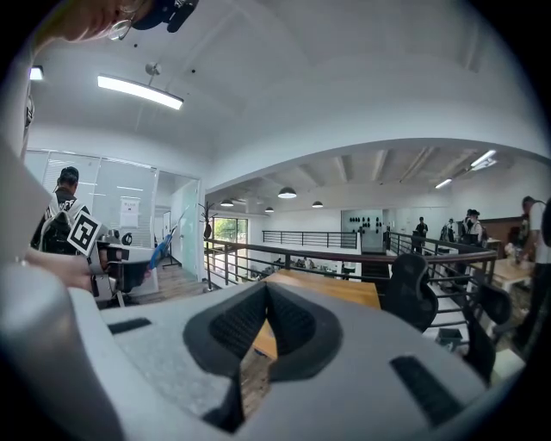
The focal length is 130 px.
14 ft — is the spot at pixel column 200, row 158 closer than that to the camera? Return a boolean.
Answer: true
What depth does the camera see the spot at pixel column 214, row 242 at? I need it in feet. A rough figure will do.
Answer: 8 ft
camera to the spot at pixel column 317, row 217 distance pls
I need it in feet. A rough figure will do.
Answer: 22 ft
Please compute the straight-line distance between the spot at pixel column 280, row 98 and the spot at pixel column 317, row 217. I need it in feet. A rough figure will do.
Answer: 19 ft
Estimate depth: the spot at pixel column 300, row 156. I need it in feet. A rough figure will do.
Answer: 5 ft
